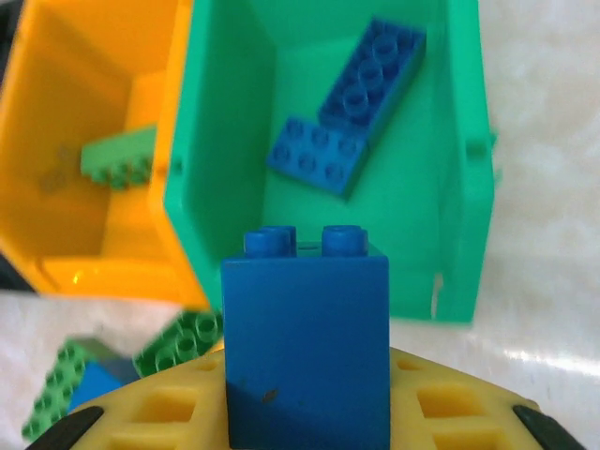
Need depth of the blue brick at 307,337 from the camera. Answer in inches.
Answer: 2.5 in
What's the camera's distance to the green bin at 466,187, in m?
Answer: 0.116 m
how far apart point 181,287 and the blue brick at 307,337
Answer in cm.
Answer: 13.2 cm
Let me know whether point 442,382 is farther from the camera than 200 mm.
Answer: nope
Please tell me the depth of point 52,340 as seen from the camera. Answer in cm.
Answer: 25.5 cm
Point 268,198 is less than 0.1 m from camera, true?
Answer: nope
